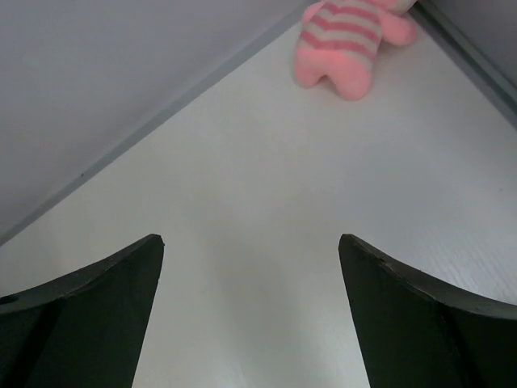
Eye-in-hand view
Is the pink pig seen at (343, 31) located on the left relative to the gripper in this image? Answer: No
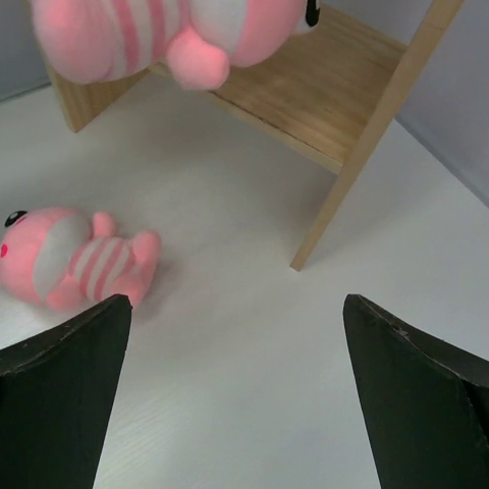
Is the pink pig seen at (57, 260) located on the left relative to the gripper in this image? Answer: Yes
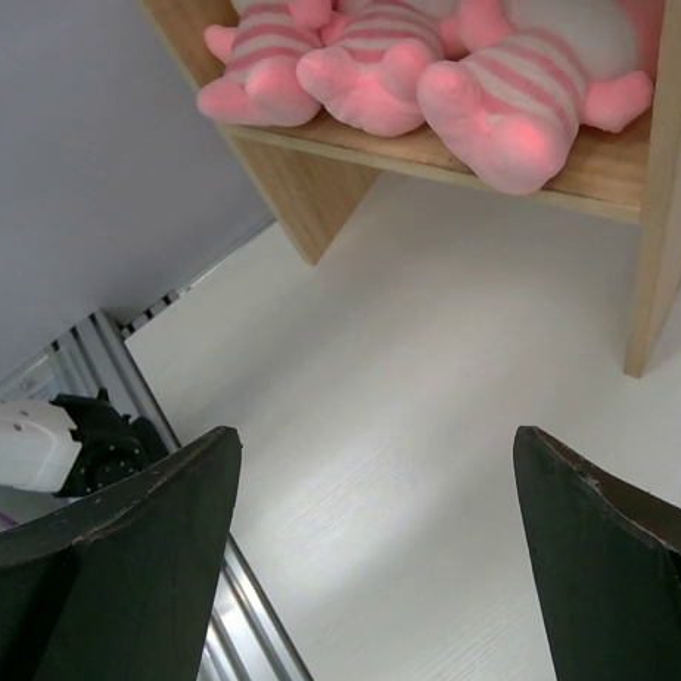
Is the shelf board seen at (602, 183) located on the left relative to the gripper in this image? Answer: No
